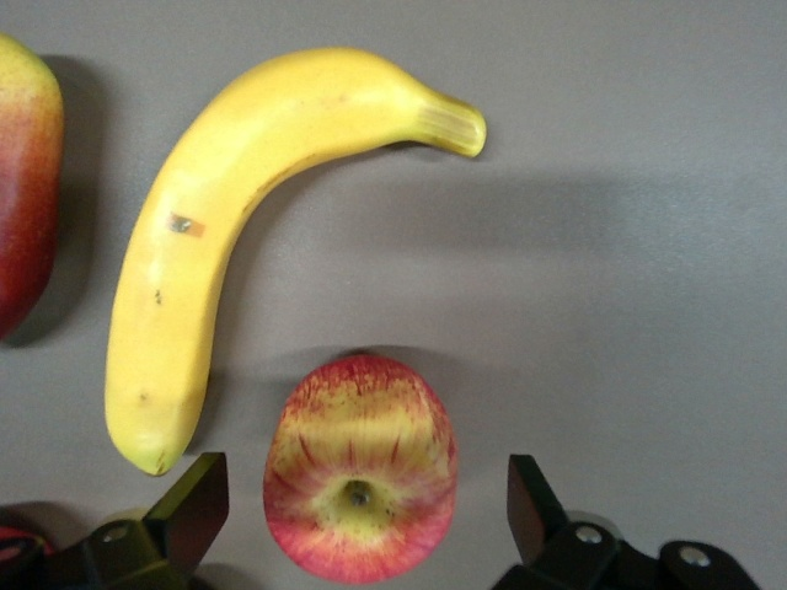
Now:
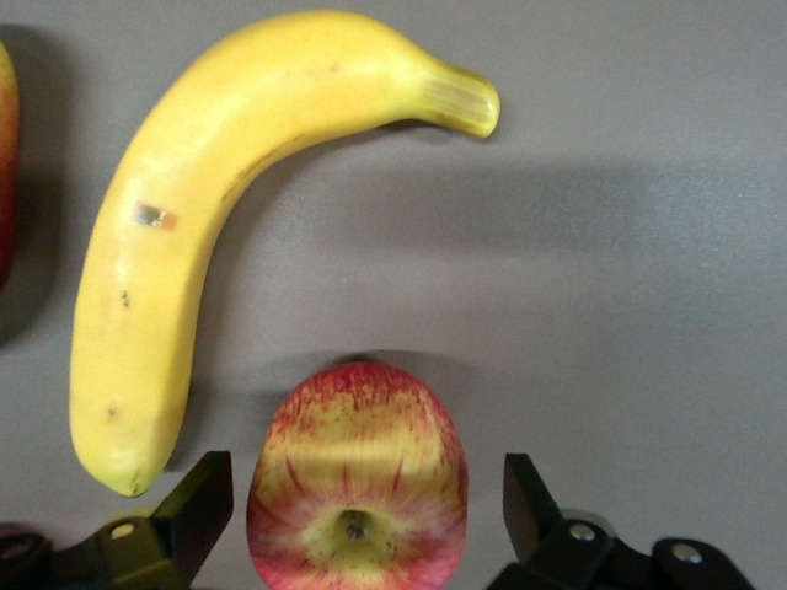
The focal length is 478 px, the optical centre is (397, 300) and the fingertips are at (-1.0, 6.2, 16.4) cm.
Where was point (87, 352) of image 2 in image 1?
[123, 344]
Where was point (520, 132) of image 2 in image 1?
[505, 151]
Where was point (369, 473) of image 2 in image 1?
[370, 448]
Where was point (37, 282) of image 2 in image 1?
[75, 282]
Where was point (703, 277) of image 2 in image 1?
[670, 281]
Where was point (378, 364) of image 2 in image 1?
[378, 357]
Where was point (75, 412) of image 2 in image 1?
[110, 397]
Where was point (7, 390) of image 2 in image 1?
[44, 379]
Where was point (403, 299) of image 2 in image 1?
[401, 299]
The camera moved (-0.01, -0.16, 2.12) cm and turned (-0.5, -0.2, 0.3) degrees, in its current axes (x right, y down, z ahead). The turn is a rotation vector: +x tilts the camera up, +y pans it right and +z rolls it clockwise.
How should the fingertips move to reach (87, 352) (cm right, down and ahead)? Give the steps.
Same point in image 1: (123, 344)
Lens distortion: small
Without the rotation = (123, 344) rotated by (0.5, 0.2, -0.3) degrees = (126, 341)
Disparity in x = 126 − 87 = 39 px
Pixels from centre = 126 − 397 = -271 px
Depth = (focal length × move right − pixels from centre × move ahead) ÷ disparity = (478 × (-0.01) − (-271) × 2.12) ÷ 39 = (-4.78 − (-574.52)) ÷ 39 = 569.74 ÷ 39 = 14.6 cm
Right of the camera = (x − centre x) × depth ÷ focal length = (87 − 397) × 14.6 ÷ 478 = -9.5 cm
Down from the camera = (y − centre y) × depth ÷ focal length = (352 − 300) × 14.6 ÷ 478 = 1.6 cm
From the fingertips = (right, down, depth) − fingertips = (-9.5, 1.6, 14.6) − (-1.0, 6.2, 16.4) = (-8.5, -4.6, -1.8) cm
Is that point where the fingertips would close? no
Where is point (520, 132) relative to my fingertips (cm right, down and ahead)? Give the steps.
Same point in image 1: (505, 151)
Lens distortion: small
Without the rotation = (505, 151) rotated by (0.5, 0.2, -0.3) degrees = (506, 146)
Disparity in x = 506 − 520 = -14 px
Pixels from centre = 506 − 397 = 109 px
Depth = (focal length × move right − pixels from centre × move ahead) ÷ disparity = (478 × (-0.01) − 109 × 2.12) ÷ (-14) = (-4.78 − 231.08) ÷ (-14) = -235.86 ÷ (-14) = 16.8 cm
Right of the camera = (x − centre x) × depth ÷ focal length = (520 − 397) × 16.8 ÷ 478 = 4.3 cm
Down from the camera = (y − centre y) × depth ÷ focal length = (132 − 300) × 16.8 ÷ 478 = -5.9 cm
From the fingertips = (right, down, depth) − fingertips = (4.3, -5.9, 16.8) − (-1.0, 6.2, 16.4) = (5.3, -12.1, 0.4) cm
Is that point where the fingertips would close? no
